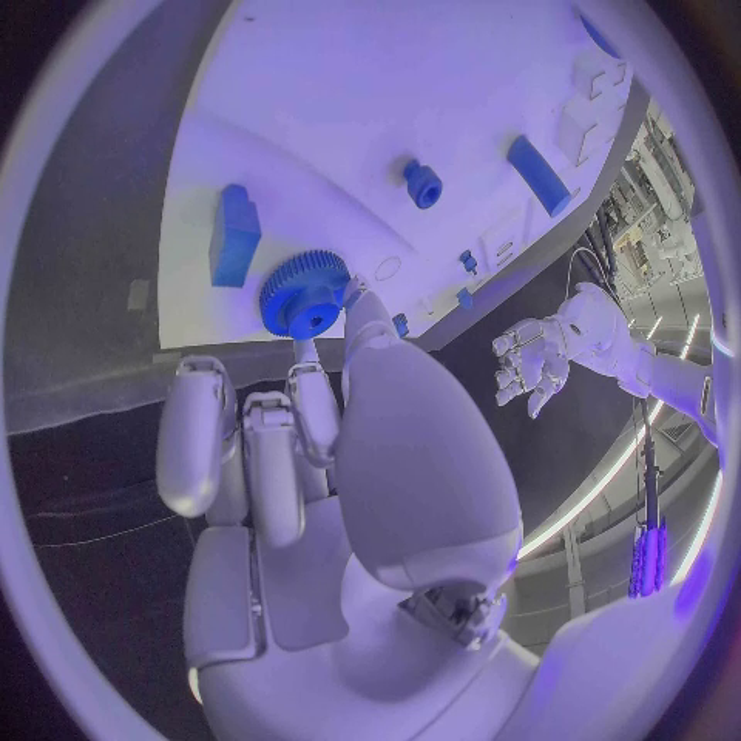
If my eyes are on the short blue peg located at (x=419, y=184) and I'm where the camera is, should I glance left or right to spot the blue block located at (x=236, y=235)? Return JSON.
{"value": "left"}
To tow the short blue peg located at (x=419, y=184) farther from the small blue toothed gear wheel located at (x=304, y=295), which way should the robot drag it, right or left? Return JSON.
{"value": "right"}
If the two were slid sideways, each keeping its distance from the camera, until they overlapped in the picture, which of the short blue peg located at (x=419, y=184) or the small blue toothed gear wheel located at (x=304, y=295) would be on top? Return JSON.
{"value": "the short blue peg"}
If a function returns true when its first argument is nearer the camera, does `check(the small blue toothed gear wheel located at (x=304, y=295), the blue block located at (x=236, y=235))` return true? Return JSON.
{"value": "no"}
